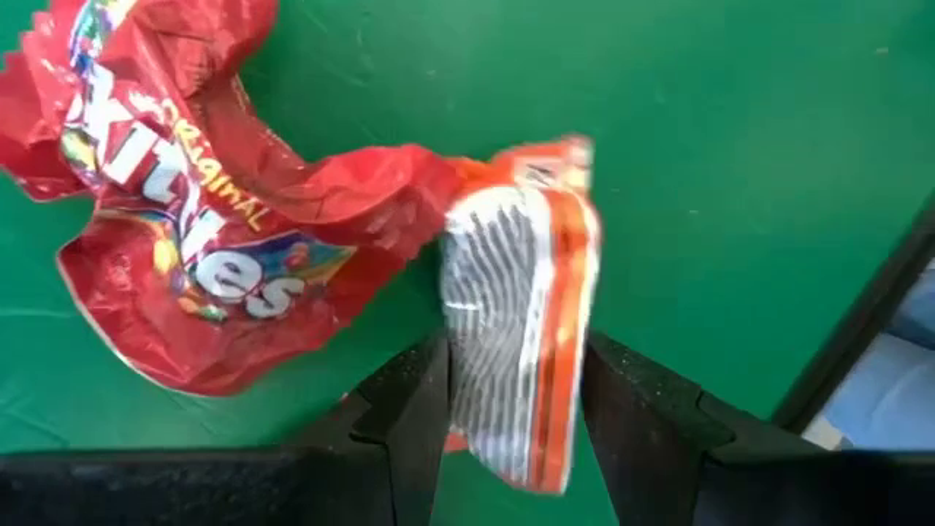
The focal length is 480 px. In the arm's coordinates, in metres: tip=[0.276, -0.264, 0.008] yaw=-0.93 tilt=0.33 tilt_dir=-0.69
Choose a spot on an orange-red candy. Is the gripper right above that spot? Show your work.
Orange-red candy: pixel (520, 336)
Going straight down, the gripper lands at: (515, 349)
Gap right in the image ~ -0.006 m
Gap up in the image ~ 0.011 m
Image right, in the arm's axes = (cos(yaw), sin(yaw)) = (cos(-0.93), sin(-0.93)) = (0.598, -0.802)
Image up, in the arm's axes = (-sin(yaw), cos(yaw)) = (0.802, 0.598)
Move = gap right * image right + gap up * image up = -0.006 * (0.598, -0.802) + 0.011 * (0.802, 0.598) = (0.005, 0.011) m
New position = tip + move = (0.276, -0.264) + (0.005, 0.011) = (0.281, -0.253) m
Length of the move = sqrt(0.005**2 + 0.011**2) = 0.012 m
Lined up (within 0.02 m)? 0.012 < 0.02, so yes
